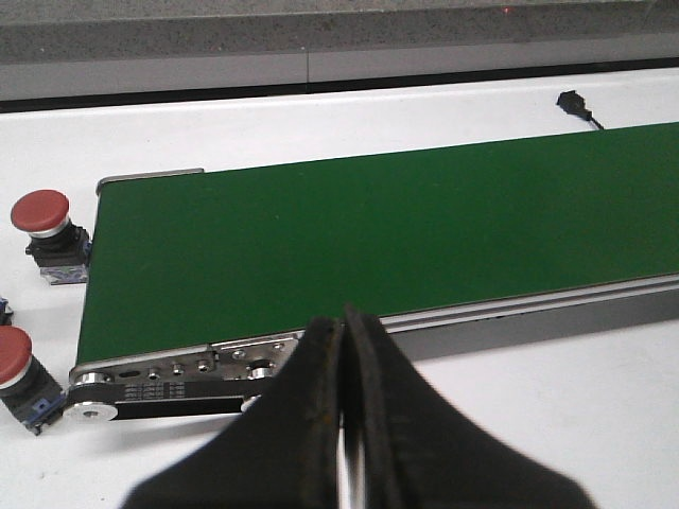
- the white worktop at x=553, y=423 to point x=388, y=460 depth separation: 295 millimetres.
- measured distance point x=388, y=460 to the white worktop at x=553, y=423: 343 millimetres.
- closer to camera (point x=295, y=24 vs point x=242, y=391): Point x=242, y=391.
